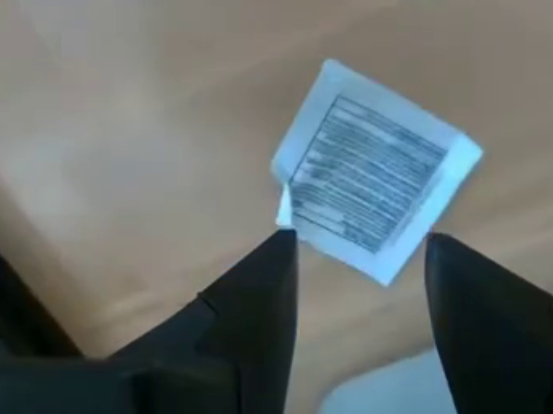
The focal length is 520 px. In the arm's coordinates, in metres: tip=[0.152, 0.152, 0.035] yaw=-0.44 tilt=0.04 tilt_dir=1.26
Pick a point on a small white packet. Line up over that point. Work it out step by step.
Small white packet: at (374, 161)
Going straight down, the gripper lands at: (359, 196)
Gap right in the image: about 0.004 m
Gap up in the image: about 0.010 m
Image right, in the arm's axes = (cos(yaw), sin(yaw)) = (cos(-0.44), sin(-0.44)) = (0.905, -0.426)
Image up, in the arm's axes = (-sin(yaw), cos(yaw)) = (0.426, 0.905)
Move = gap right * image right + gap up * image up = 0.004 * (0.905, -0.426) + 0.010 * (0.426, 0.905) = (0.008, 0.007) m
Target = tip + move = (0.152, 0.152) + (0.008, 0.007) = (0.160, 0.159) m
Distance to move = sqrt(0.008^2 + 0.007^2) = 0.011 m
Lined up to begin with (within 0.02 m)? 0.011 < 0.02, so yes
